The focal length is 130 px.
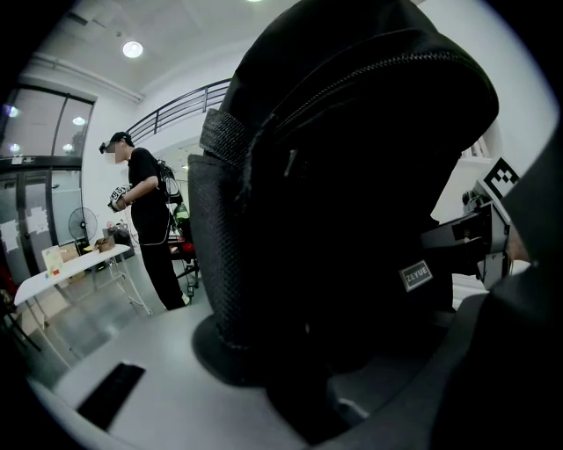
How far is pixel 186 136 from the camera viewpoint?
1.891m

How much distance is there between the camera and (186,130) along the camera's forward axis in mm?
1853

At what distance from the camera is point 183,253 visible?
52.55 inches

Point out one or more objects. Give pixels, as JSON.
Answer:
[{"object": "person", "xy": [144, 219]}, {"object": "bag", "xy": [352, 176]}]

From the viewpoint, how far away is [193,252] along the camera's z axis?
1384mm
